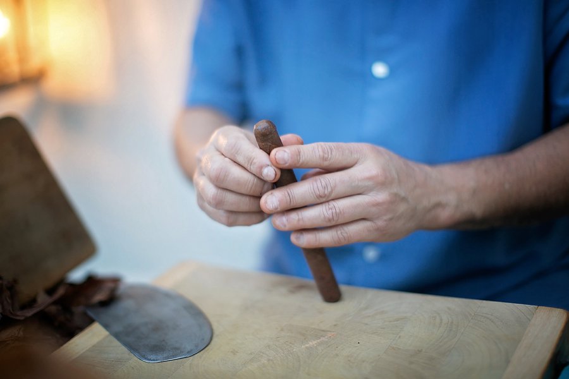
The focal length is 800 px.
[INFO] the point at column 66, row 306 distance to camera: 76.2 cm
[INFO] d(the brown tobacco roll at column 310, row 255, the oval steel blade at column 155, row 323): 15.4 cm
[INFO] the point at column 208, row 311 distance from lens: 74.8 cm
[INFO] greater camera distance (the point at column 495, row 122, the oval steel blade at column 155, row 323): The point at column 495, row 122
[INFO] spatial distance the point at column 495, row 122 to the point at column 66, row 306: 47.7 cm
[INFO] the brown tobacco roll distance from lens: 73.2 cm
